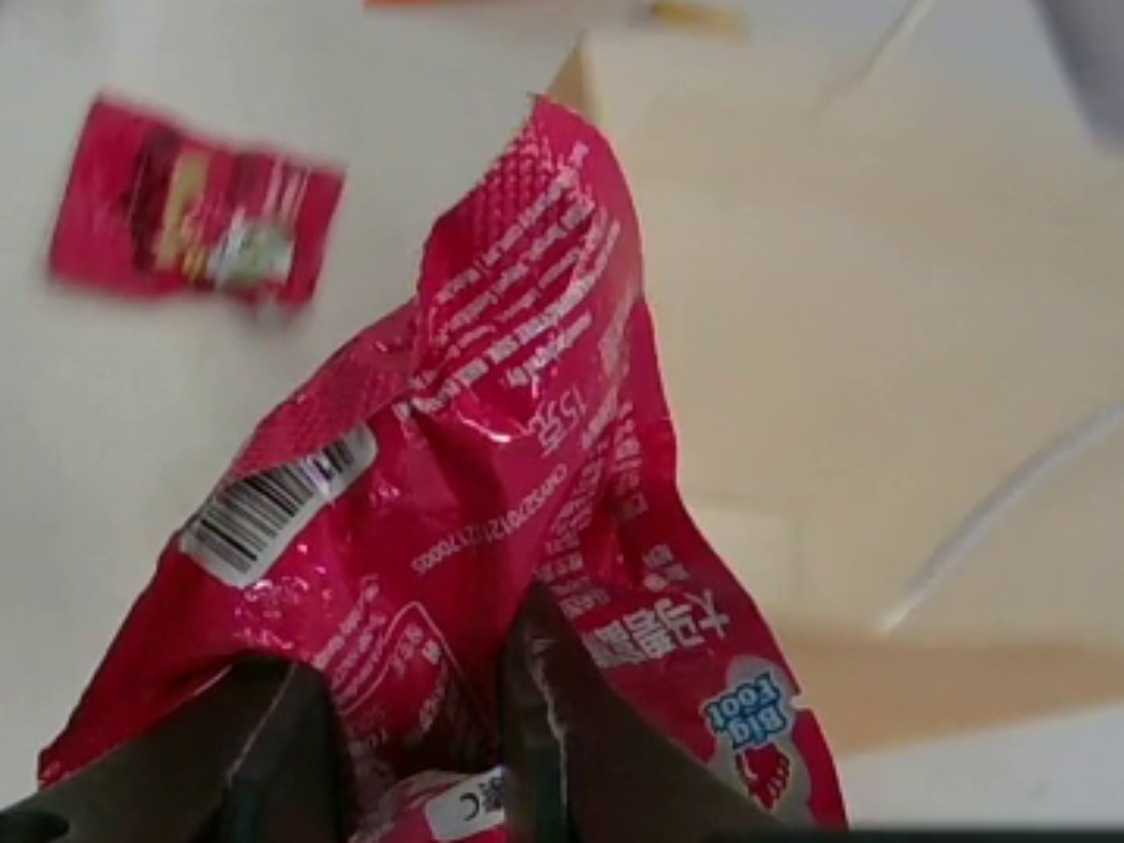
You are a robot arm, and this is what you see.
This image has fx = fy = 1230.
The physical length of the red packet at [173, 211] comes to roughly 0.11 m.
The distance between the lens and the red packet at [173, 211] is 0.50 m.
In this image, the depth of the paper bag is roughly 0.32 m.
